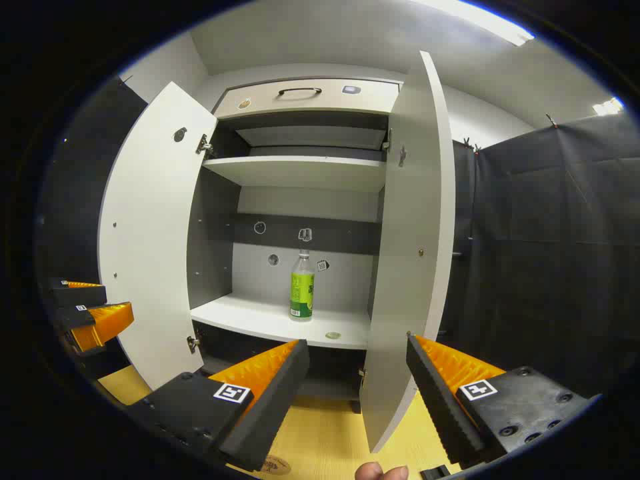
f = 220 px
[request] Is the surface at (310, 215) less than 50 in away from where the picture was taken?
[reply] Yes.
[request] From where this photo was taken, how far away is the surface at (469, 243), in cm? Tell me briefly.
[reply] The depth of the surface at (469, 243) is 98.2 cm.
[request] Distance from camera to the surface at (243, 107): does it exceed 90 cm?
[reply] No.
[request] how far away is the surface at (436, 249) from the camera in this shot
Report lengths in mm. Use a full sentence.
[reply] From the viewpoint of this photo, the surface at (436, 249) is 159 mm away.
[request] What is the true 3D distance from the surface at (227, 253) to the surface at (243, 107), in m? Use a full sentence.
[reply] A straight line from the surface at (227, 253) to the surface at (243, 107) would be 0.527 m long.
